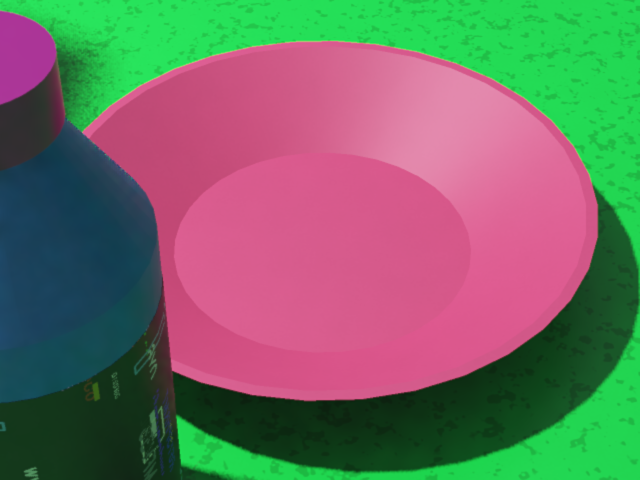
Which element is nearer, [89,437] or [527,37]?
[89,437]

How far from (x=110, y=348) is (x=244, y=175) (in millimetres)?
166

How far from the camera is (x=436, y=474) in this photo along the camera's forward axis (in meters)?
0.35

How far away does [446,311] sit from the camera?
38.2cm

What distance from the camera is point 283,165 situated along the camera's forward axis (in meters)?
0.43

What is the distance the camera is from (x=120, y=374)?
270 mm

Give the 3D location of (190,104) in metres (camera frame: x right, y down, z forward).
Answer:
(-0.038, -0.040, 0.430)

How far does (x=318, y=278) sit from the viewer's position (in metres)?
0.39

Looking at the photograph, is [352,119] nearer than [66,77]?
Yes

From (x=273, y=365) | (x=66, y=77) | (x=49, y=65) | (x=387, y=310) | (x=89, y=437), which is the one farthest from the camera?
(x=66, y=77)

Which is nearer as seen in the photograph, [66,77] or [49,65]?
[49,65]

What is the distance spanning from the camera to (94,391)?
0.27 metres

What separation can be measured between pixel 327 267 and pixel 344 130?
56mm

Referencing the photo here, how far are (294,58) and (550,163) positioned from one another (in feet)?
0.28

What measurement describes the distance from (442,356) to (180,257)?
0.275 ft

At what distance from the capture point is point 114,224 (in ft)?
0.86

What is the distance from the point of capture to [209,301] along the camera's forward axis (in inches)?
15.20

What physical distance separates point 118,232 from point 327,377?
0.10m

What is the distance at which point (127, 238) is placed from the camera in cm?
26.4

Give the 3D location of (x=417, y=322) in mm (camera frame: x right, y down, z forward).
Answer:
(25, 21, 380)

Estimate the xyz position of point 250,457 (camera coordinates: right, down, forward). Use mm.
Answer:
(-17, 52, 352)

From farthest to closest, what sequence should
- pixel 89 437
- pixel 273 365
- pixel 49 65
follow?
pixel 273 365, pixel 89 437, pixel 49 65

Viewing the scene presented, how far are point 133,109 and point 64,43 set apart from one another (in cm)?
7.3
